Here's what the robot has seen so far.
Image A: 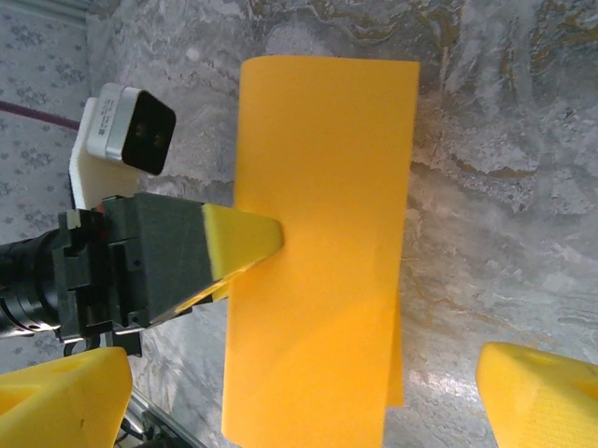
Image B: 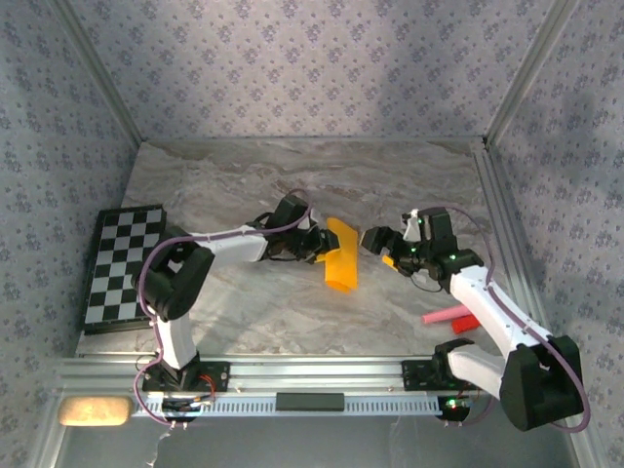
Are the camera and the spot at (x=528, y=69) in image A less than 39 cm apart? yep
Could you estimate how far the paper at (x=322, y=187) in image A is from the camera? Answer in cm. 17.3 cm
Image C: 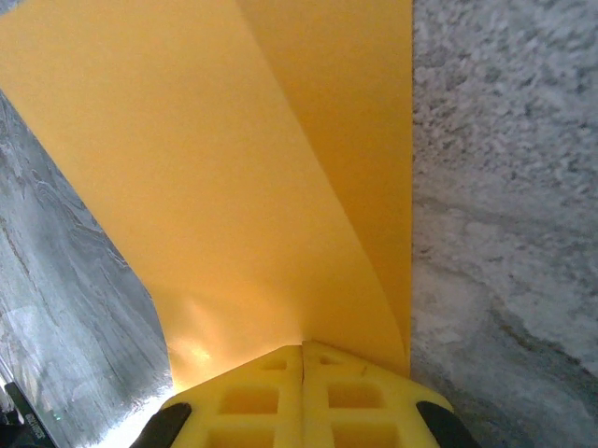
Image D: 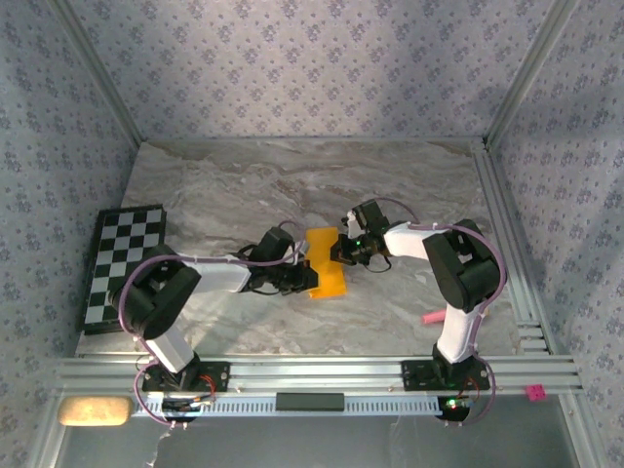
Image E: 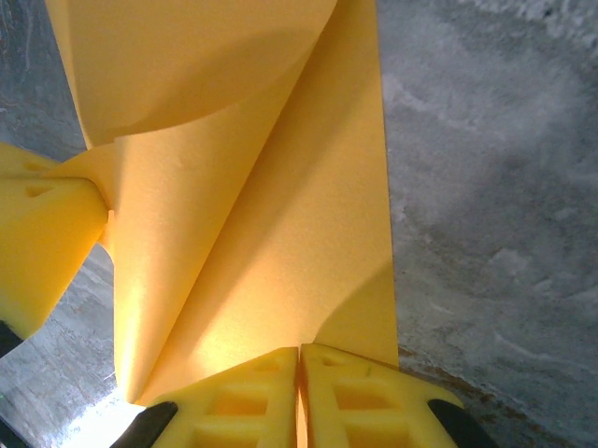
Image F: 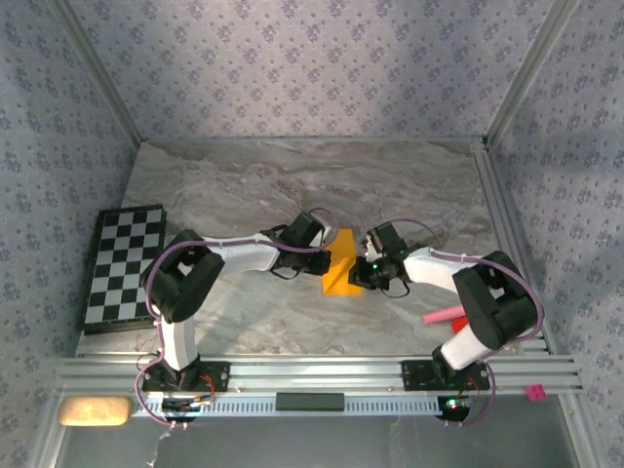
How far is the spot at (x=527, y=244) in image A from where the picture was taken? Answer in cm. 16.7 cm
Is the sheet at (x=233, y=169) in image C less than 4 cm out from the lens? nope
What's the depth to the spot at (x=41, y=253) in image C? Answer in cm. 23.8 cm
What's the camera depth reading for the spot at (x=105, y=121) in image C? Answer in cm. 12.4 cm
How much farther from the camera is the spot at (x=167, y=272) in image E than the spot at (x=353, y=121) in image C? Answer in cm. 3.1 cm
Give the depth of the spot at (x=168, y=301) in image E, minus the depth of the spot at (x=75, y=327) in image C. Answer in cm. -11.8 cm
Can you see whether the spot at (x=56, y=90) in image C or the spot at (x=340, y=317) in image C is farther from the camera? the spot at (x=56, y=90) in image C
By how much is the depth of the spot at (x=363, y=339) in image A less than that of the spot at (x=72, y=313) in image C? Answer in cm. 4.9 cm
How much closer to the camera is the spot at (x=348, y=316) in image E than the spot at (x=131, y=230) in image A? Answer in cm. 8.8 cm
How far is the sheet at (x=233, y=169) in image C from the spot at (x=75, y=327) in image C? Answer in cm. 19.7 cm
